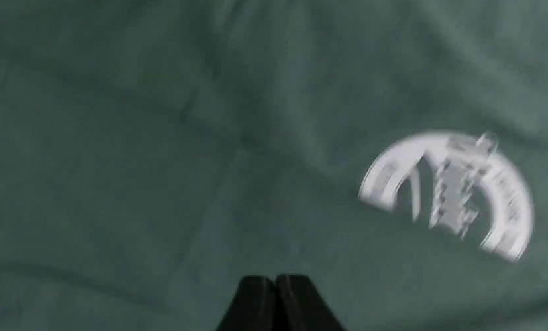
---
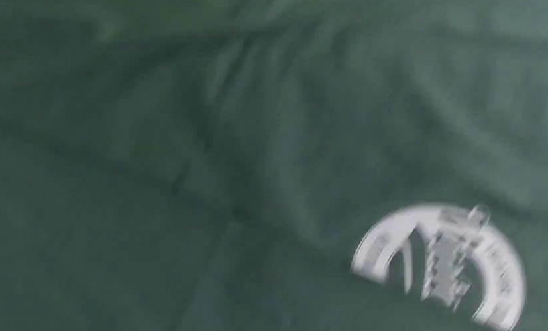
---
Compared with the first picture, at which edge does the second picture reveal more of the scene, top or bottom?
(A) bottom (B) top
B
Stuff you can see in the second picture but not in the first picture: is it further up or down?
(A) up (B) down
A
